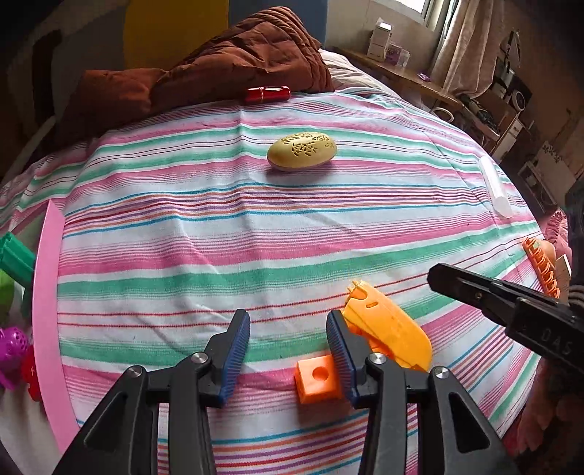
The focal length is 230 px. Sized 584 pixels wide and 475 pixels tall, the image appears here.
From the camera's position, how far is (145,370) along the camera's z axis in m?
0.066

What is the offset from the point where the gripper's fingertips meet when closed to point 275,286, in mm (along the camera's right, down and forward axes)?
(-7, -15, 8)

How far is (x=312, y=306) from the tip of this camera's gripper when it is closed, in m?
0.017

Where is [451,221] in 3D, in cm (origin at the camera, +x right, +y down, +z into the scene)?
(18.5, -3.7, 20.1)

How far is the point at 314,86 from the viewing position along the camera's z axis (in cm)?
31.2

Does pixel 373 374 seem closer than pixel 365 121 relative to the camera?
Yes

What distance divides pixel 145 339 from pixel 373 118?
38.8cm

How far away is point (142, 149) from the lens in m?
0.193

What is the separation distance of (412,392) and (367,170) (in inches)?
8.40

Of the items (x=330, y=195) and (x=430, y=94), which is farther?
(x=430, y=94)

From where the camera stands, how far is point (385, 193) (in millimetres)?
203

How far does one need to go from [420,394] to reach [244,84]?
1.215 feet

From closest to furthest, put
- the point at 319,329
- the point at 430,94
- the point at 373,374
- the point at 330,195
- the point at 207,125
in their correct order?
the point at 373,374 → the point at 319,329 → the point at 330,195 → the point at 207,125 → the point at 430,94

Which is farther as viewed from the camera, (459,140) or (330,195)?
(459,140)

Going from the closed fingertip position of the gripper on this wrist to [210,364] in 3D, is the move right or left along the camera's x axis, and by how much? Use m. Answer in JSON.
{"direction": "left", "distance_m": 0.029}

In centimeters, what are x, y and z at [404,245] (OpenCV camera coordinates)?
(10.0, -0.8, 17.2)

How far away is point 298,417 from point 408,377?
0.065 metres

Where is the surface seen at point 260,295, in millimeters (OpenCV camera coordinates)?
(-16, 25, 134)

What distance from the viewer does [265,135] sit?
0.223 m

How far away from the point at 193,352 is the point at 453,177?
1.216 feet

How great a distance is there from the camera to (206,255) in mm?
143

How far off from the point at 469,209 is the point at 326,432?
11.72 inches

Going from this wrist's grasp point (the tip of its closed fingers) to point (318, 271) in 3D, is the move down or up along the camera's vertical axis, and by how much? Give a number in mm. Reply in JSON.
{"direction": "up", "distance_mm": 24}

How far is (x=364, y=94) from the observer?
14.22 inches

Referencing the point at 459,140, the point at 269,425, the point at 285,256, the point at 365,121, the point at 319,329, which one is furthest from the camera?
the point at 459,140

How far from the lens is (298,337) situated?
0.407 ft

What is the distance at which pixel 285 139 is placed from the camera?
0.604ft
